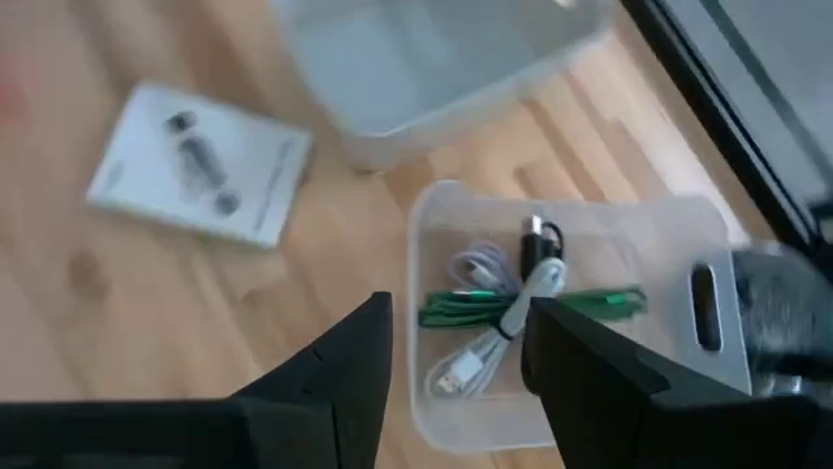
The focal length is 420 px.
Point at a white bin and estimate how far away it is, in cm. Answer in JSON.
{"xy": [641, 242], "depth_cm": 33.1}
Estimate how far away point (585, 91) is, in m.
0.352
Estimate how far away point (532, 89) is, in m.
0.308
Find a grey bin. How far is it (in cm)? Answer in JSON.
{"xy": [418, 65], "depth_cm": 32.6}
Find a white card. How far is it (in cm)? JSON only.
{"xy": [201, 171], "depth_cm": 26.8}
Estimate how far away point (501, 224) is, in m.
0.315
